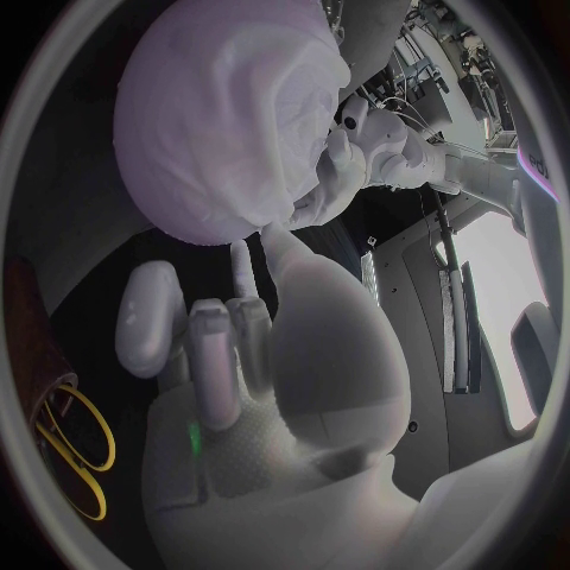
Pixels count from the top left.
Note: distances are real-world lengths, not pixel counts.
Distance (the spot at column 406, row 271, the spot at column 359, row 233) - 1.07m
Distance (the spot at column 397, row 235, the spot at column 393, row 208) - 0.45m
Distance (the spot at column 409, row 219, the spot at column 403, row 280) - 1.07m
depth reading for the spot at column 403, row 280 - 1.92m
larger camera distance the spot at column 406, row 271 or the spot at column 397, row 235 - the spot at column 397, row 235
